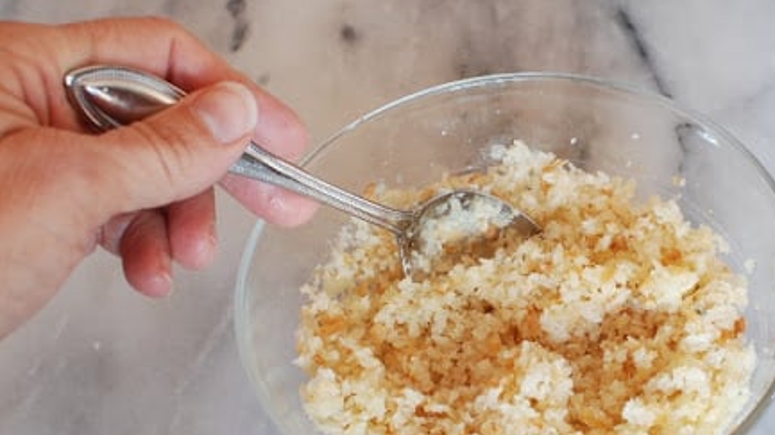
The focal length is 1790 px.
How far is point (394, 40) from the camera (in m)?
0.592
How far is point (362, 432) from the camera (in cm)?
47.1
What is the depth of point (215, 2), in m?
0.607
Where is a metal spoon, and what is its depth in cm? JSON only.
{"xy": [412, 228], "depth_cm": 50.8}
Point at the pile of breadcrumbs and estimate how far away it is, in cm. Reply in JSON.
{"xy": [530, 349], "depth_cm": 47.2}
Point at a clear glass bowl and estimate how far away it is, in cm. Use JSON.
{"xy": [562, 133], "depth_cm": 53.9}
